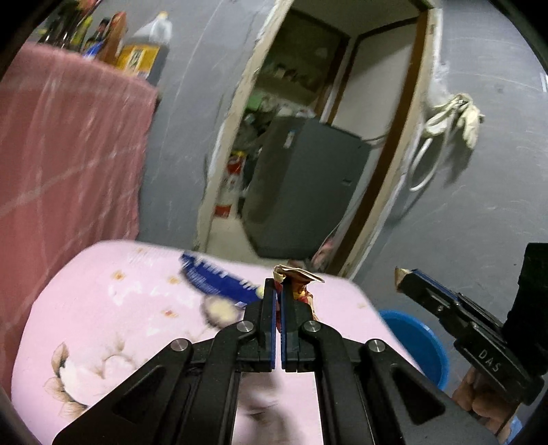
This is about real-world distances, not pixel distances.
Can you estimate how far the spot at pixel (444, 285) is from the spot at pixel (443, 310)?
Looks like 764 mm.
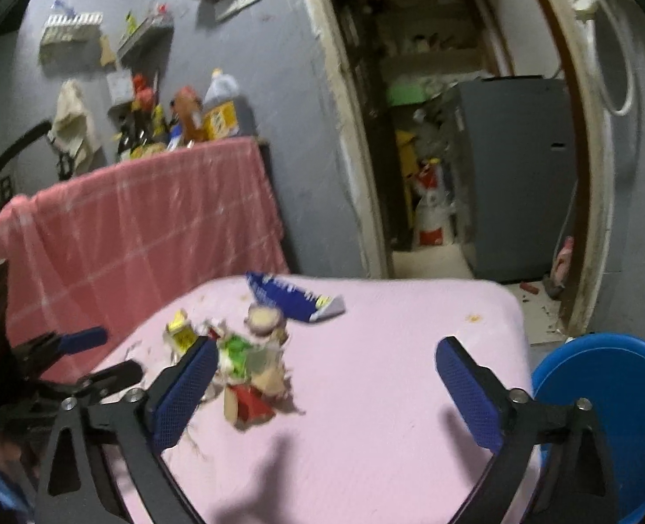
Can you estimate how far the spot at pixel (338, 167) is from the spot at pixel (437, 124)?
Looks like 1062 mm.
